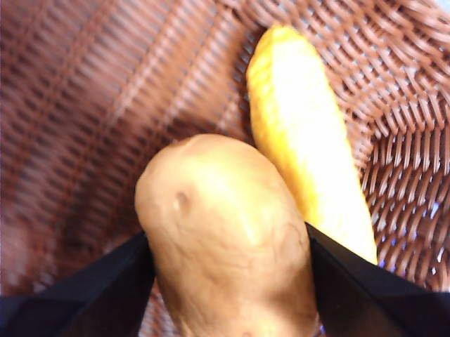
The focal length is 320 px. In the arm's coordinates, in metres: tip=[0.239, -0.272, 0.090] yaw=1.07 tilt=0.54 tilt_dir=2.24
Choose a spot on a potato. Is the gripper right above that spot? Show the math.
Potato: pixel (228, 232)
Where the gripper would land: (230, 233)
Error right in the image ≈ -0.011 m
Error up in the image ≈ 0.003 m
Image right, in the arm's axes = (cos(yaw), sin(yaw)) = (cos(1.07), sin(1.07)) = (0.480, 0.877)
Image up, in the arm's axes = (-sin(yaw), cos(yaw)) = (-0.877, 0.480)
Move = error right * image right + error up * image up = -0.011 * (0.480, 0.877) + 0.003 * (-0.877, 0.480) = (-0.008, -0.008) m
New position = tip + move = (0.239, -0.272) + (-0.008, -0.008) = (0.231, -0.280) m
Distance to move = sqrt((-0.008)^2 + (-0.008)^2) = 0.011 m
Lined up (within 0.02 m)? 0.011 < 0.02, so yes
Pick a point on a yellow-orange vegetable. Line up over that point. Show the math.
Yellow-orange vegetable: pixel (309, 140)
Where the gripper would land: (230, 233)
Error right in the image ≈ 0.036 m
Error up in the image ≈ 0.040 m
Image right, in the arm's axes = (cos(yaw), sin(yaw)) = (cos(1.07), sin(1.07)) = (0.480, 0.877)
Image up, in the arm's axes = (-sin(yaw), cos(yaw)) = (-0.877, 0.480)
Move = error right * image right + error up * image up = 0.036 * (0.480, 0.877) + 0.040 * (-0.877, 0.480) = (-0.018, 0.051) m
New position = tip + move = (0.239, -0.272) + (-0.018, 0.051) = (0.221, -0.221) m
Distance to move = sqrt((-0.018)^2 + 0.051^2) = 0.054 m
Lined up before moving (within 0.02 m)? 0.054 >= 0.02, so no
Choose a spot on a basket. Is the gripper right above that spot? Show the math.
Basket: pixel (92, 105)
Where the gripper would land: (230, 233)
Error right in the image ≈ -0.059 m
Error up in the image ≈ 0.059 m
Image right, in the arm's axes = (cos(yaw), sin(yaw)) = (cos(1.07), sin(1.07)) = (0.480, 0.877)
Image up, in the arm's axes = (-sin(yaw), cos(yaw)) = (-0.877, 0.480)
Move = error right * image right + error up * image up = -0.059 * (0.480, 0.877) + 0.059 * (-0.877, 0.480) = (-0.080, -0.023) m
New position = tip + move = (0.239, -0.272) + (-0.080, -0.023) = (0.159, -0.295) m
Distance to move = sqrt((-0.080)^2 + (-0.023)^2) = 0.083 m
Lined up (within 0.02 m)? 0.083 >= 0.02, so no
